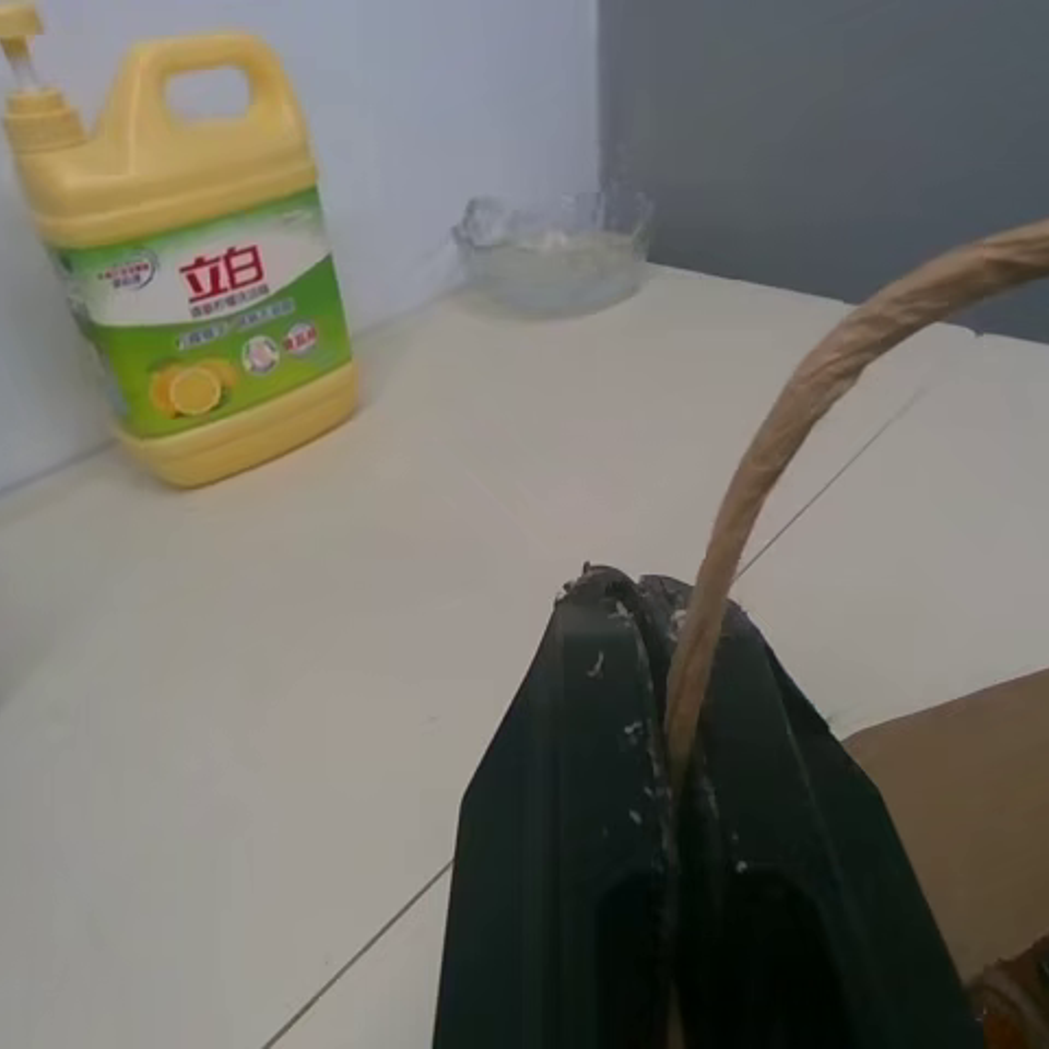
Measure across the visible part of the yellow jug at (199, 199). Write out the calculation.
Actual span ≈ 14.6 cm
Edges: (56, 261), (311, 152)
Span in pixels = √((311 - 56)² + (261 - 152)²) = 277 px
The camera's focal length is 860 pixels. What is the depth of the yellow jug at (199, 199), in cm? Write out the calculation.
Depth = focal length · actual span / span in pixels = 860 · 14.6 / 277 = 45.3 cm
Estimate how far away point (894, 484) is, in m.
0.461
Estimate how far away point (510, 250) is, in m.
0.654
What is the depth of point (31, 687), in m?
0.391
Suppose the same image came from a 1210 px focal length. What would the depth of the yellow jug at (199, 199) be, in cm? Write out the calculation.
Depth = focal length · actual span / span in pixels = 1210 · 14.6 / 277 = 63.8 cm
